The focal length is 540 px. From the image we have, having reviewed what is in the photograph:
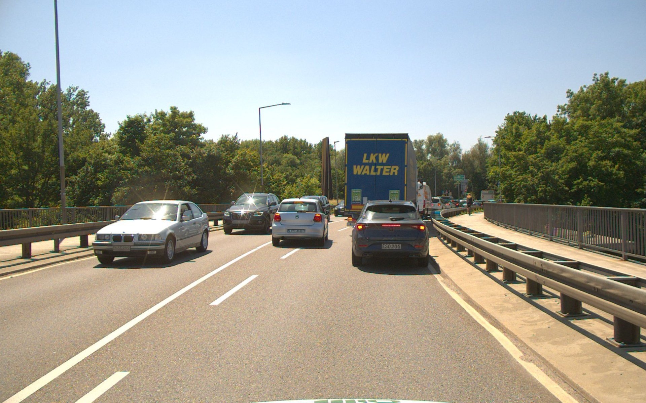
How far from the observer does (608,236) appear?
38.3 ft

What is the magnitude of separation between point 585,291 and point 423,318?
6.75ft

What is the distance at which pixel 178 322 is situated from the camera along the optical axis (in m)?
6.62

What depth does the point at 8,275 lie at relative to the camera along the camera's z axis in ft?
33.8

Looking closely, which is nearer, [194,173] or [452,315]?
[452,315]

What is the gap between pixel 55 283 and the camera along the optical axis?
934 cm

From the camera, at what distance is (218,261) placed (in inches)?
497

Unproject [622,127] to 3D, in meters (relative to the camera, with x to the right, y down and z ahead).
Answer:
(37.47, -8.63, 69.24)

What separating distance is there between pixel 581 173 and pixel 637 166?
5738mm

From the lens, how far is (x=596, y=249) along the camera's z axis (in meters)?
13.4

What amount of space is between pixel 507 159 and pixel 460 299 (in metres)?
56.6

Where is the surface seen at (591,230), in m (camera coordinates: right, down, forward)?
(6.09, 0.71, 12.58)

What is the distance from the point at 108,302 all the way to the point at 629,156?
194ft

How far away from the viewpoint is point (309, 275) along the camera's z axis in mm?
10617

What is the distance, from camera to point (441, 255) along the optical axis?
45.0 feet

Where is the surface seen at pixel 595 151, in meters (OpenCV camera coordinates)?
(26.40, -4.43, 53.67)

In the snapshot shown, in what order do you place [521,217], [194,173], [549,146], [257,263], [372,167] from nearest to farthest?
[257,263]
[521,217]
[372,167]
[194,173]
[549,146]

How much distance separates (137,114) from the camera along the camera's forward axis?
146 feet

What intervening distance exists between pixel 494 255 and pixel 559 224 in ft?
22.2

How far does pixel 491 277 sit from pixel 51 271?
8.48 meters

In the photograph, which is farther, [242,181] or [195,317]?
[242,181]

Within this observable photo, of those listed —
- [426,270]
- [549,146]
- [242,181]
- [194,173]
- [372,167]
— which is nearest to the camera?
[426,270]

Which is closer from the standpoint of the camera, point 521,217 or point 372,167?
point 521,217
